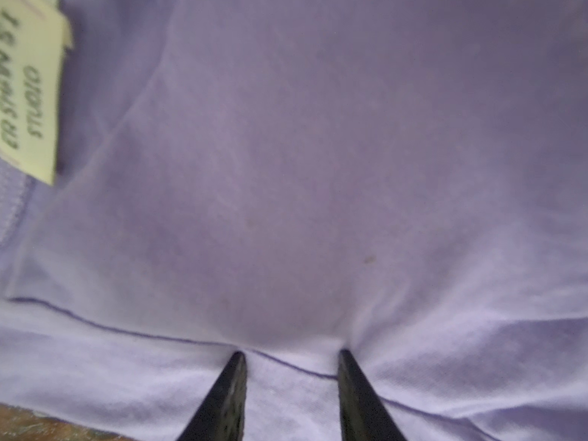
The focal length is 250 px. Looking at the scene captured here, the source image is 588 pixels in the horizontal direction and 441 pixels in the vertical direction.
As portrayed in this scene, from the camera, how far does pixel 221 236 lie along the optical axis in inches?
2.98

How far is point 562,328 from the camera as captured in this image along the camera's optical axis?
8.5 cm

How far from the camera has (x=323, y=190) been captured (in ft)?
0.226

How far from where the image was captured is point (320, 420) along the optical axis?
0.116 m

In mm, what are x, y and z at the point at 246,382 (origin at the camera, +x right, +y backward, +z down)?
(-18, -99, 59)

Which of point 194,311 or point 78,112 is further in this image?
point 194,311

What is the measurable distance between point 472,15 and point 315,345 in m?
0.095

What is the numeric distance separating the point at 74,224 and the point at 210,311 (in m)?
0.047

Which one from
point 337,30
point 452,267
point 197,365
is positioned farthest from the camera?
point 197,365

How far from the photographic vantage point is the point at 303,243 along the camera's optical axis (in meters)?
0.075

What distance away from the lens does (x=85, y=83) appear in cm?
5.8

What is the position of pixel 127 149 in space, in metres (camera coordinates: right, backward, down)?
(-0.042, -0.064, -0.017)

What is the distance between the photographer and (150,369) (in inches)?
3.99

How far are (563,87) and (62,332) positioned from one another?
0.162 m

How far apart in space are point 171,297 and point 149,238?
0.068 feet

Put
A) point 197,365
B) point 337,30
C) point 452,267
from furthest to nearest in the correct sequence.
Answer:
point 197,365 > point 452,267 > point 337,30

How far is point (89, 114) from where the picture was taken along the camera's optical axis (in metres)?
0.061

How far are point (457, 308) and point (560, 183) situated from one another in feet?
0.136

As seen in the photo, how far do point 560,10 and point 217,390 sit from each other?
0.116 metres

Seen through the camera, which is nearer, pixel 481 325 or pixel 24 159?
pixel 24 159

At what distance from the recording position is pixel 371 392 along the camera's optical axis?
72 millimetres

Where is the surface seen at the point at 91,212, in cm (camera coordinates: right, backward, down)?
(-5.7, -7.1, -0.2)

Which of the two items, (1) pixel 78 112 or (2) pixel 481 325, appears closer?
(1) pixel 78 112
